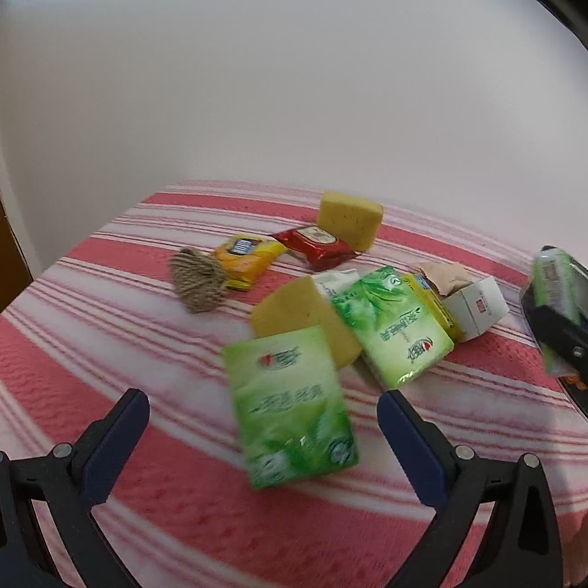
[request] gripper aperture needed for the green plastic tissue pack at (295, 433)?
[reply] 4.8 centimetres
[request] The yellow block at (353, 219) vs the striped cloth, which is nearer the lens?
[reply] the striped cloth
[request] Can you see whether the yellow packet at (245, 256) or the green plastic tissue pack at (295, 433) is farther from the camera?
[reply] the yellow packet
